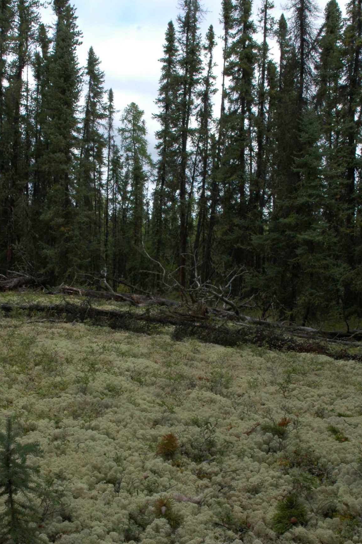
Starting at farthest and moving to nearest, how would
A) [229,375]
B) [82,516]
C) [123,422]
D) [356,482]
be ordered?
[229,375], [123,422], [356,482], [82,516]

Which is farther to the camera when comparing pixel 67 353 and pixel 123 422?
pixel 67 353

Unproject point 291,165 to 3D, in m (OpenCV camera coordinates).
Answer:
(4.30, -4.10, 18.42)

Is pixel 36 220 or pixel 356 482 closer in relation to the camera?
pixel 356 482

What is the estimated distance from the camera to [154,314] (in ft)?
33.0

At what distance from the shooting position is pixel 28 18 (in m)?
23.3

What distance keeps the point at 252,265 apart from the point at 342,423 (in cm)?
1954

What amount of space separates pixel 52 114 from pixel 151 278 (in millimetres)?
13570

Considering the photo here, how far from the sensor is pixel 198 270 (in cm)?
2836

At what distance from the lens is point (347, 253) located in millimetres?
17708

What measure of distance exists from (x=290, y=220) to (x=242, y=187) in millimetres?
6251

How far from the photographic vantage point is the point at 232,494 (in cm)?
333

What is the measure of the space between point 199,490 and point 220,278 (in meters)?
22.0

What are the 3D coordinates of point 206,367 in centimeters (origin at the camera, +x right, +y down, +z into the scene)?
(38, 143, 665)

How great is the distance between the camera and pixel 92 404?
15.4 feet

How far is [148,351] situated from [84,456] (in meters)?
3.71

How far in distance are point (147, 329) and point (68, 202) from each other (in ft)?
49.8

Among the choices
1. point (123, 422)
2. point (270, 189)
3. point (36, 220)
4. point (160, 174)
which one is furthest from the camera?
point (160, 174)

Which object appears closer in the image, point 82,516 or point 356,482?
point 82,516

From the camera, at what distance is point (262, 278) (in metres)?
19.1

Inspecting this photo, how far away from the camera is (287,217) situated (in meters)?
18.3

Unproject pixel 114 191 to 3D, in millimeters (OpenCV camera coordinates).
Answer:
(-6486, -7685, 44213)

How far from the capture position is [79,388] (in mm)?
5075
